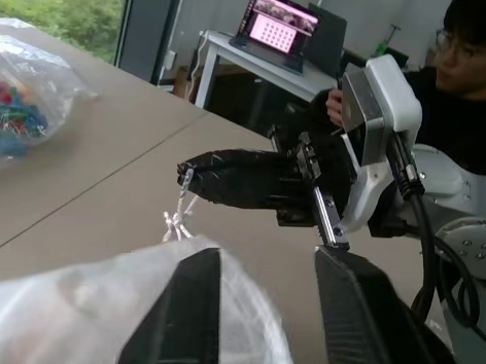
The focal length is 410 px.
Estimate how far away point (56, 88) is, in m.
0.44
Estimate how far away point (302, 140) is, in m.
0.26
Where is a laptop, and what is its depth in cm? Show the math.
Position in the image: (276, 30)
Endpoints: (244, 15), (307, 43)
Size in the image = sqrt((307 - 244)**2 + (43 - 15)**2) = 69 px
Real size ~ 25.8 cm
Distance from the camera = focal length * real size / size in the image = 410 * 25.8 / 69 = 153.3 cm
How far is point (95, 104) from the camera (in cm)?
51.6
